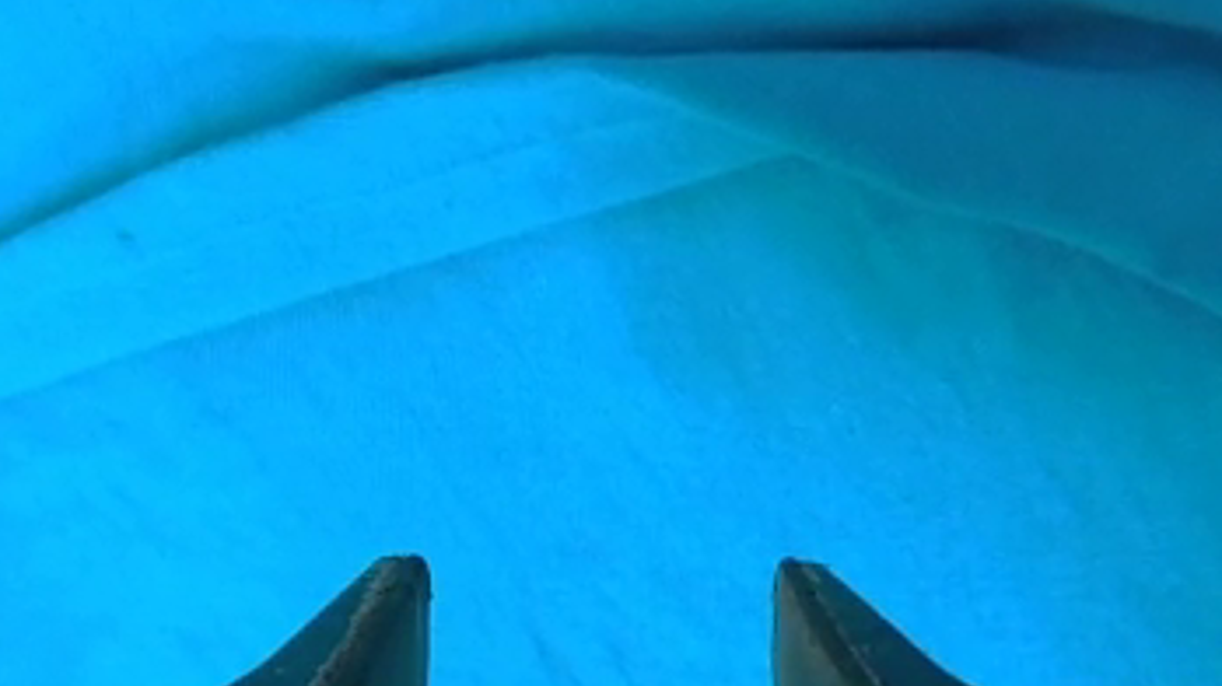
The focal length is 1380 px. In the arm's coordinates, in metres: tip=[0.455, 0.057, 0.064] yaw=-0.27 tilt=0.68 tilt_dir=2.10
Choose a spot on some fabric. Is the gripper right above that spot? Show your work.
Fabric: at (1006, 89)
Where the gripper would land: (785, 421)
Offset right in the picture ≈ 0.029 m
Offset up in the picture ≈ 0.049 m
Picture right, in the arm's axes = (cos(yaw), sin(yaw)) = (cos(-0.27), sin(-0.27)) = (0.964, -0.267)
Picture up, in the arm's axes = (-sin(yaw), cos(yaw)) = (0.267, 0.964)
Move = offset right × picture right + offset up × picture up = 0.029 × (0.964, -0.267) + 0.049 × (0.267, 0.964) = (0.041, 0.039) m
New position = tip + move = (0.455, 0.057) + (0.041, 0.039) = (0.496, 0.096) m
Length of the move = √(0.041² + 0.039²) = 0.057 m
Lined up (within 0.02 m)? 0.057 ≥ 0.02, so no
